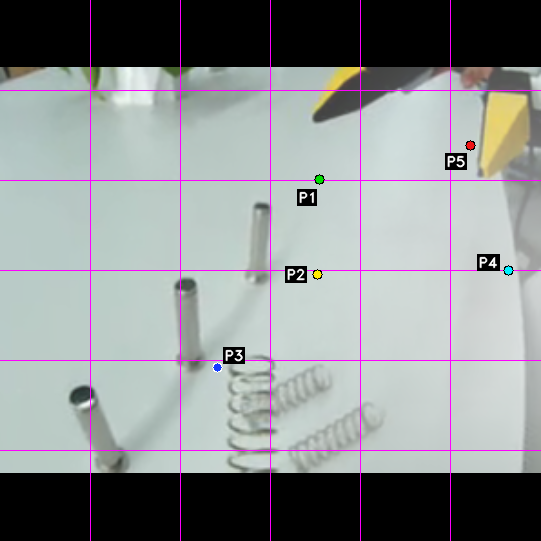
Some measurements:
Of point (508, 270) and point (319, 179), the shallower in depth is point (508, 270).
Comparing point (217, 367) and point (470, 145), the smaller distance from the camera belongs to point (217, 367).
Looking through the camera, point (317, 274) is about 315 mm away.
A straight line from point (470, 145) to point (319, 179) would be 386 mm long.
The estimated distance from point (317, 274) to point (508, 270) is 195 mm.
